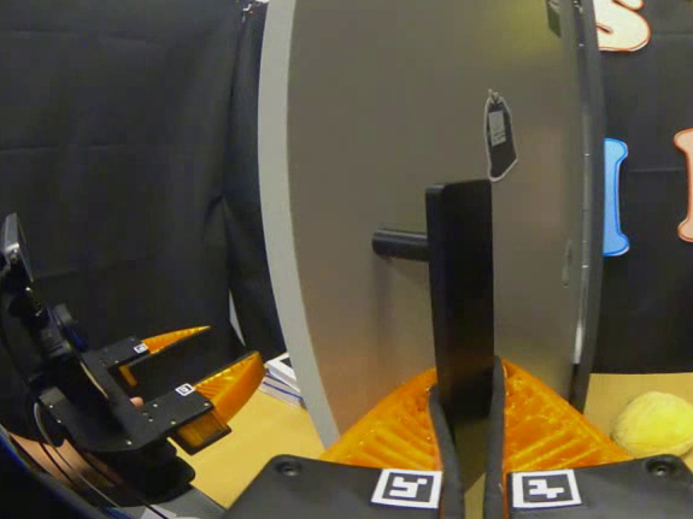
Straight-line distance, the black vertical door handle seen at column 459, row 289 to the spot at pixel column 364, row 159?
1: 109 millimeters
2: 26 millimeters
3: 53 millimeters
3
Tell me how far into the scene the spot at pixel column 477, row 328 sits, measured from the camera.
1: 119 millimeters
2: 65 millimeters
1
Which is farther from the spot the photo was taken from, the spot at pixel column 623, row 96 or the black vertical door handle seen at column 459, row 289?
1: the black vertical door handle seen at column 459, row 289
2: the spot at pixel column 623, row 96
2
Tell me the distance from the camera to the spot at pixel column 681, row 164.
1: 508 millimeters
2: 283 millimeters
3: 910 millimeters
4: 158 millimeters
1
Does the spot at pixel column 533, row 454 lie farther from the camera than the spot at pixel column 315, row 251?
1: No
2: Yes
1
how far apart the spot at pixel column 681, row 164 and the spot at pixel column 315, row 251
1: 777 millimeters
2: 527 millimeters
1
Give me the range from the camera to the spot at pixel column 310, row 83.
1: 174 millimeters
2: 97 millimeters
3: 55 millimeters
2
